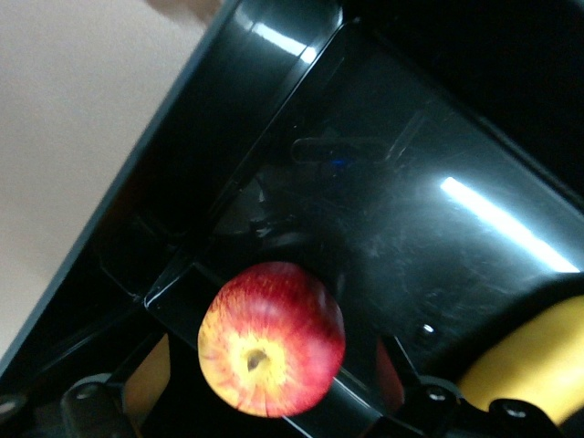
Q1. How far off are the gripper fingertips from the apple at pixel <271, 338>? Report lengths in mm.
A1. 15 mm

